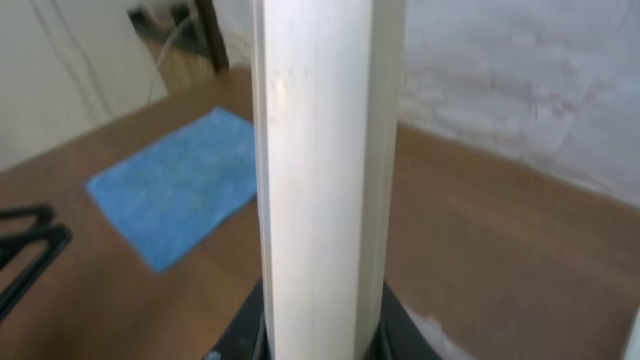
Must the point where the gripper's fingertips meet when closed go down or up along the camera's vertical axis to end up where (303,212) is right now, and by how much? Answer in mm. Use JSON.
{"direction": "up", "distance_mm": 30}

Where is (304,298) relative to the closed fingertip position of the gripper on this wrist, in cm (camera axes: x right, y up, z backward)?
(-0.3, 1.4, 3.9)

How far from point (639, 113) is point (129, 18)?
1.626 metres

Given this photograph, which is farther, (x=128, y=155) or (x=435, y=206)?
(x=128, y=155)

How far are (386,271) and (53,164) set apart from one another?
68.8 centimetres

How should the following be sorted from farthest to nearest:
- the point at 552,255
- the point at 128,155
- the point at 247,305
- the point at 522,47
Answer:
1. the point at 128,155
2. the point at 522,47
3. the point at 552,255
4. the point at 247,305

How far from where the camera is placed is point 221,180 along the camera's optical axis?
0.556 m

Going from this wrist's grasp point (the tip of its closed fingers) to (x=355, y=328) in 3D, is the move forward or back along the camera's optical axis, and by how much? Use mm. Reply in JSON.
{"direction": "back", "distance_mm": 36}

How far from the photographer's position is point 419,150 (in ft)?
1.826

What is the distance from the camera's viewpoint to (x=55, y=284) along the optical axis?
17.36 inches

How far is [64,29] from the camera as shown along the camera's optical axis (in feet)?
4.067

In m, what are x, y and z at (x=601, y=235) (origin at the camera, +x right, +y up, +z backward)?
(0.347, -0.065, -0.398)

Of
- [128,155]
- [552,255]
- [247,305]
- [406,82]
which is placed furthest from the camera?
[128,155]

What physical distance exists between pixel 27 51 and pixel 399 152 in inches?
56.64

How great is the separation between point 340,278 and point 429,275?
1.202 ft

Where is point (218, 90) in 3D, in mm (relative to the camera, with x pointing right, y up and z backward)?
(-251, 231, -820)

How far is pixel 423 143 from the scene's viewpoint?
56.8 centimetres

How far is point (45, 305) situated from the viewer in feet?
1.375

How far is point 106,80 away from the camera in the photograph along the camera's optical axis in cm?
139.7

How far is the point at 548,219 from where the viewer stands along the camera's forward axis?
42.4 centimetres

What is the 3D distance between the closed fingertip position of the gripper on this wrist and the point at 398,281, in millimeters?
316

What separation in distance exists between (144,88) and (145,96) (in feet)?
0.123

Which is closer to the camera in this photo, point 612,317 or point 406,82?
point 612,317

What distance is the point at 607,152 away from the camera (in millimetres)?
420

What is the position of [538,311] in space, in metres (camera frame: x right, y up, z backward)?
(0.232, -0.136, -0.343)

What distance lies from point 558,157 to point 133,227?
63.6cm

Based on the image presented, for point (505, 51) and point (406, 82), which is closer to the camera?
point (505, 51)
